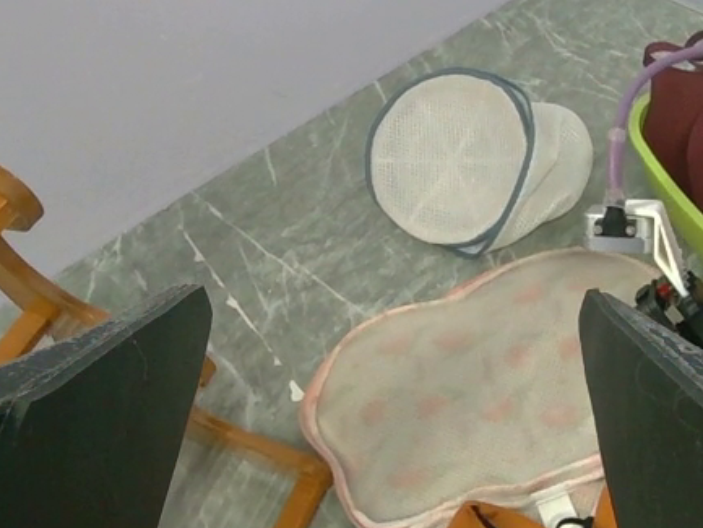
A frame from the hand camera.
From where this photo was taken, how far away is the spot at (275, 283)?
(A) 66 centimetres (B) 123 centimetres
(A)
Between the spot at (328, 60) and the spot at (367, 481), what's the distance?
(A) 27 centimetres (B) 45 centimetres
(B)
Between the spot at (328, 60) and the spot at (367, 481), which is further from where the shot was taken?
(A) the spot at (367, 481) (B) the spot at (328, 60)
(B)
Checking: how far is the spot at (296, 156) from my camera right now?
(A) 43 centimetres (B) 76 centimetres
(B)
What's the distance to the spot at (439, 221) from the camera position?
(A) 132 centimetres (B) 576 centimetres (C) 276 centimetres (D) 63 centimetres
(D)
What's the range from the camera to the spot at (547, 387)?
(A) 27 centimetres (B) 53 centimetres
(B)
